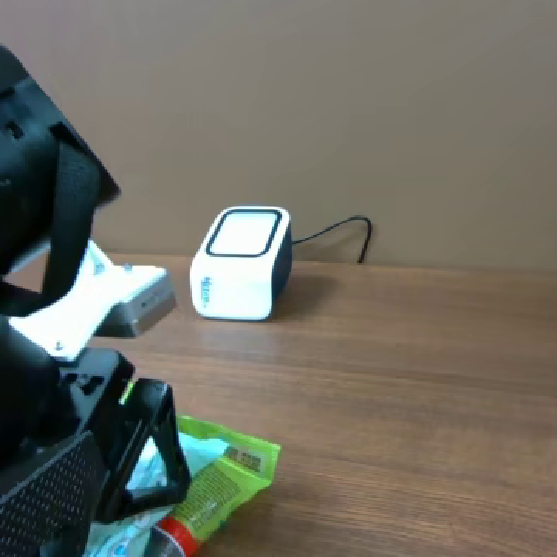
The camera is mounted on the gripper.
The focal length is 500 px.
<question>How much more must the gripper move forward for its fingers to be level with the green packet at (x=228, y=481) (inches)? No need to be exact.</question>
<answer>6 in</answer>
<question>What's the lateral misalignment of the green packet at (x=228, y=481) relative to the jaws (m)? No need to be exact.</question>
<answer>Left: 0.07 m</answer>
